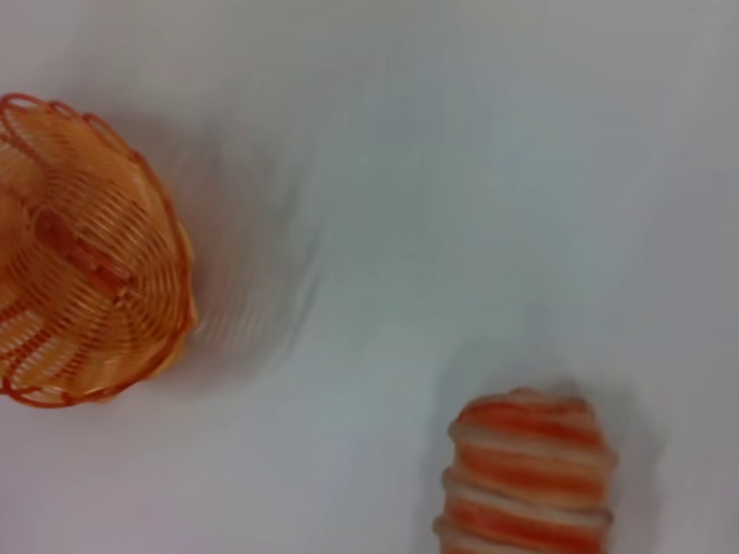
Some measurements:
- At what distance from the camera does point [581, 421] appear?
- The camera is 25.8 cm from point [581, 421].
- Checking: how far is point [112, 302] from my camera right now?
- Somewhere near 35.5 cm.
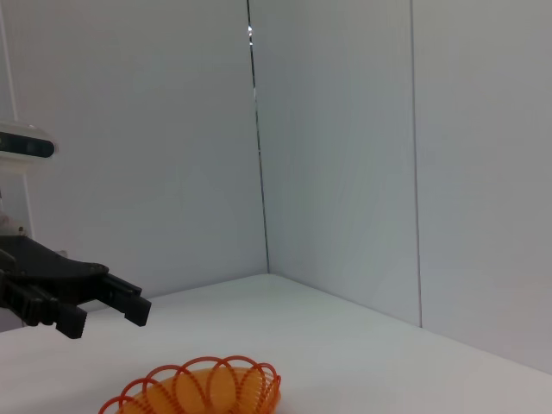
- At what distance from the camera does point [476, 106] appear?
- The camera is 54.9 cm from point [476, 106].
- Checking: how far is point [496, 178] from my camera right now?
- Somewhere near 54.0 cm.
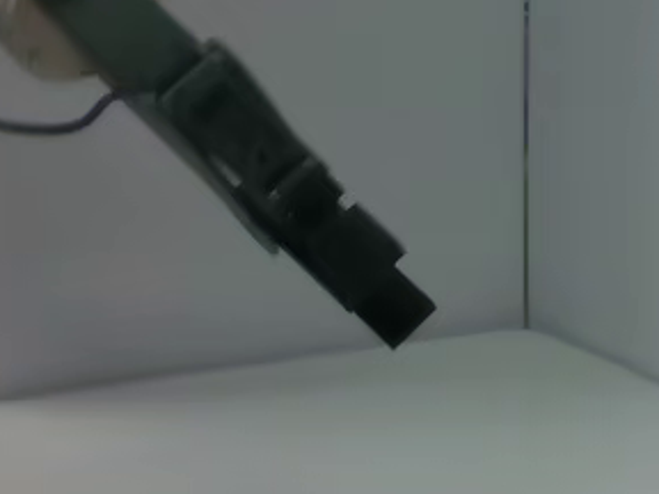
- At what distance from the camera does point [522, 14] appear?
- The camera is 97.0 cm from point [522, 14].
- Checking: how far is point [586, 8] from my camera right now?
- Somewhere near 89.0 cm.
